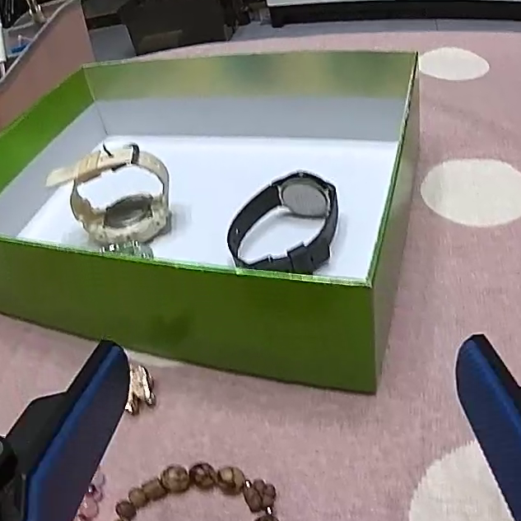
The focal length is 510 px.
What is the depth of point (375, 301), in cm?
17.6
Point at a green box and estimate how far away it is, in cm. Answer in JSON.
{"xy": [291, 328], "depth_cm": 19.2}
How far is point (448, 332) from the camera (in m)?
0.232
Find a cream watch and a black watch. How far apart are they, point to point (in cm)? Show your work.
Cream watch: at (136, 216), depth ≈ 30.6 cm
Black watch: at (304, 194), depth ≈ 29.8 cm
Offset in the image plane ≈ 10.6 cm
Depth offset = 30.6 - 29.8 = 0.8 cm
Distance = √(offset in the image plane² + depth offset²) = √(10.6² + 0.8²) = 10.6 cm
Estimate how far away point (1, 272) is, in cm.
23.8
